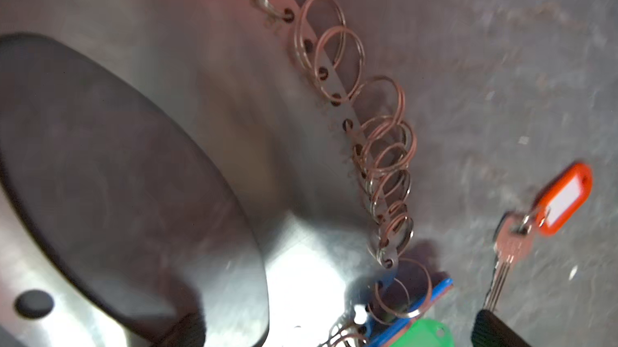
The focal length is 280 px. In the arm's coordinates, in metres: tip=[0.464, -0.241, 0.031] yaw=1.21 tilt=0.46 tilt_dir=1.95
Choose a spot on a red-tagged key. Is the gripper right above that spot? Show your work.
Red-tagged key: at (566, 194)
Spot straight below the gripper: (317, 296)
Offset right in the picture ≈ 0.143 m
Offset up in the picture ≈ 0.028 m
Picture right, in the arm's axes = (cos(yaw), sin(yaw)) = (cos(1.21), sin(1.21)) = (0.353, 0.936)
Picture up, in the arm's axes = (-sin(yaw), cos(yaw)) = (-0.936, 0.353)
Move = offset right × picture right + offset up × picture up = 0.143 × (0.353, 0.936) + 0.028 × (-0.936, 0.353) = (0.024, 0.144) m
Target = tip + move = (0.464, -0.241) + (0.024, 0.144) = (0.488, -0.097) m
Distance to move = √(0.024² + 0.144²) = 0.146 m
Lined up (within 0.02 m)? 0.146 ≥ 0.02, so no
